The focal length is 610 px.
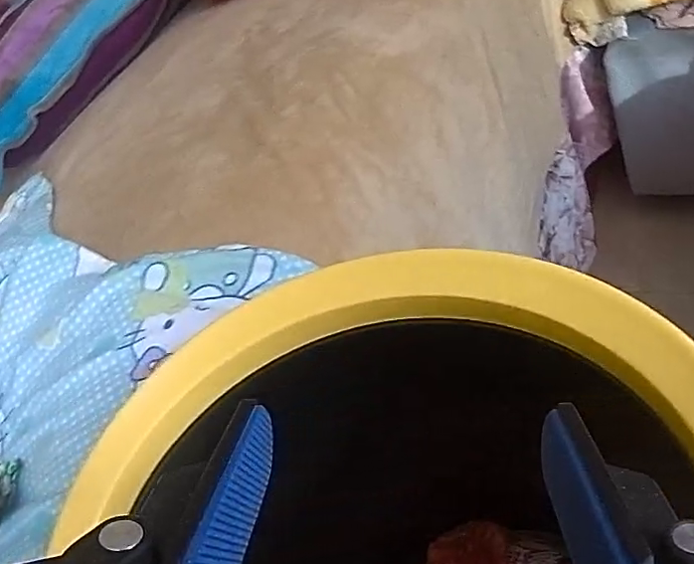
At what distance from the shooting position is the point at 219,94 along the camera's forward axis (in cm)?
52.7

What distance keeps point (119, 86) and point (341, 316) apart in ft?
2.094

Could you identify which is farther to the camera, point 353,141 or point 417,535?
point 353,141

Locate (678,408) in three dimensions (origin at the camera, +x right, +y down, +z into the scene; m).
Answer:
(0.094, 0.037, 0.154)

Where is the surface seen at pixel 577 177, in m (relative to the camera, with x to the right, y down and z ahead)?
(0.256, -0.117, 0.642)

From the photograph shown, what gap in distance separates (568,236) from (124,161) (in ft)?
1.519

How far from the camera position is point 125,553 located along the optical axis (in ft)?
0.243

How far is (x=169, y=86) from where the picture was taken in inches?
24.39

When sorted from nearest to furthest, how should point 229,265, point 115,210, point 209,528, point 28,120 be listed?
point 209,528 < point 229,265 < point 115,210 < point 28,120

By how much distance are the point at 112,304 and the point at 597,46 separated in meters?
0.588

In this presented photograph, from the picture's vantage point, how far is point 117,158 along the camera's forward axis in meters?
0.560

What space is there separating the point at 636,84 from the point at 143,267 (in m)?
0.547

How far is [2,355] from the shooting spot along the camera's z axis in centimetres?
39.7

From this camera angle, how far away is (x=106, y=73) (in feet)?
2.504

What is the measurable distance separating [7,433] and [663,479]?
37.3 cm

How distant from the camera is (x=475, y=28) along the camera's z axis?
1.652 ft

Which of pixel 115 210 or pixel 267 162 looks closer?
pixel 267 162

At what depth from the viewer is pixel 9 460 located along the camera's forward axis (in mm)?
327

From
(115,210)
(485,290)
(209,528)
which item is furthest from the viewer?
(115,210)

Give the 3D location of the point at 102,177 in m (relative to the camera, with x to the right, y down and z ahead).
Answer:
(-0.237, -0.098, 0.550)

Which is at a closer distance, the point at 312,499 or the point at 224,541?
the point at 224,541

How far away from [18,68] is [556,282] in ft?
2.559

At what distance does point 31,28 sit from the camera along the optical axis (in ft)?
2.374
